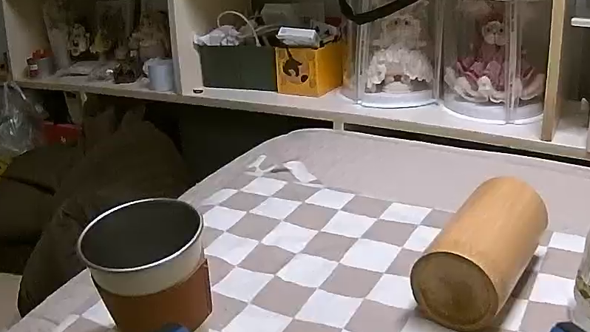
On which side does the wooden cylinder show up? Right.
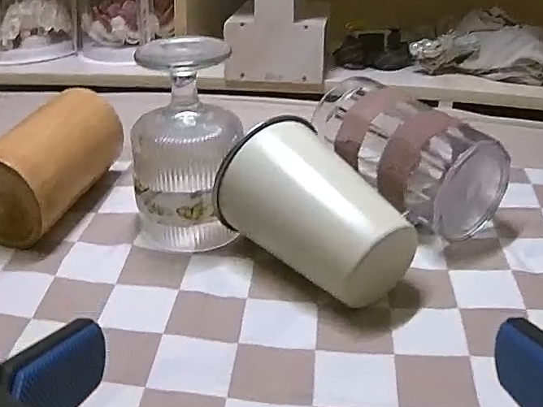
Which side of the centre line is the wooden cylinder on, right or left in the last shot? Left.
